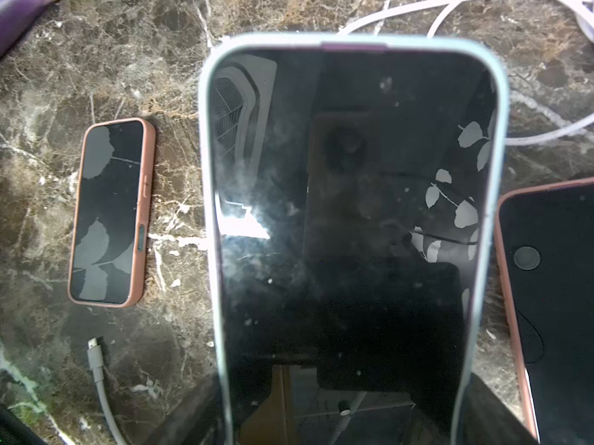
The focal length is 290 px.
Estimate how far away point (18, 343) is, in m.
0.274
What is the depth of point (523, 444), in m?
0.063
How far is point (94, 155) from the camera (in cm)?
25.9
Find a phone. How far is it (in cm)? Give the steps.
Position in the image: (106, 273)
Edges: (103, 305), (119, 120)
Size in pixels = sqrt((119 - 103)**2 + (305 - 120)**2) = 186 px
Real size ~ 15.0 cm
Depth = focal length * real size / size in pixels = 290 * 15.0 / 186 = 23.4 cm
